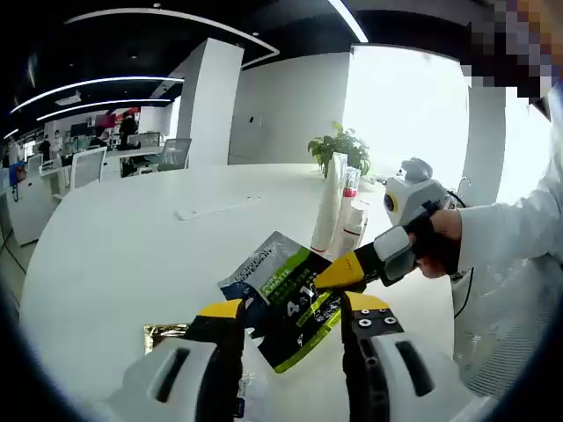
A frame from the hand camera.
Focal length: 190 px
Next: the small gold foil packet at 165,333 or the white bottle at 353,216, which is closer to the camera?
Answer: The small gold foil packet.
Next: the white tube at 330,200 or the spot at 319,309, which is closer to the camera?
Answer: The spot at 319,309.
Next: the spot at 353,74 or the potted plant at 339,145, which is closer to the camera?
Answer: The potted plant at 339,145.
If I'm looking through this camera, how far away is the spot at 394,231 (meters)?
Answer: 0.144 m.
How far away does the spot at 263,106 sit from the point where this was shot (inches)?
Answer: 119.4 in.
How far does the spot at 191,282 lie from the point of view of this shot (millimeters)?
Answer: 223 mm.
